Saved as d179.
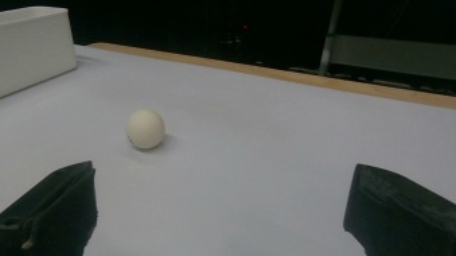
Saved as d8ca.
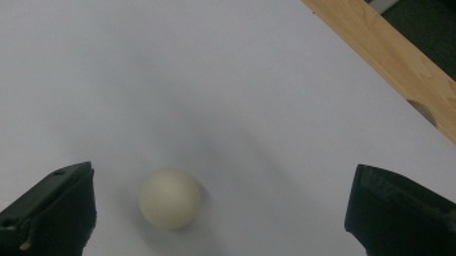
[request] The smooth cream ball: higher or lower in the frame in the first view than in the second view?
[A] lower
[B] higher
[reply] [B] higher
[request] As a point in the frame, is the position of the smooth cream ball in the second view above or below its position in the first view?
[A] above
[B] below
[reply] [B] below
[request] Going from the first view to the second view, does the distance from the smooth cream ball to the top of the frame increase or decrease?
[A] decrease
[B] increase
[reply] [B] increase
